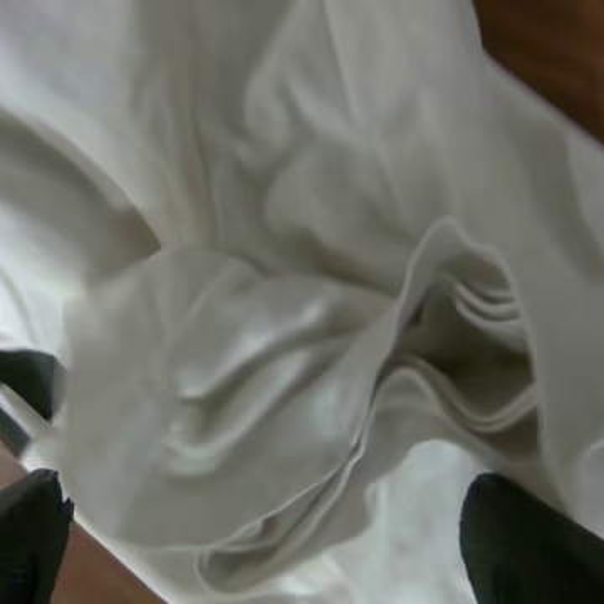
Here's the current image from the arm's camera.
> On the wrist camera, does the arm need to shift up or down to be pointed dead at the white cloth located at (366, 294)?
Up
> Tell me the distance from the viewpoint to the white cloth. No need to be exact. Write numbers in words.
Five inches
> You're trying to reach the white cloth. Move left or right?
Right
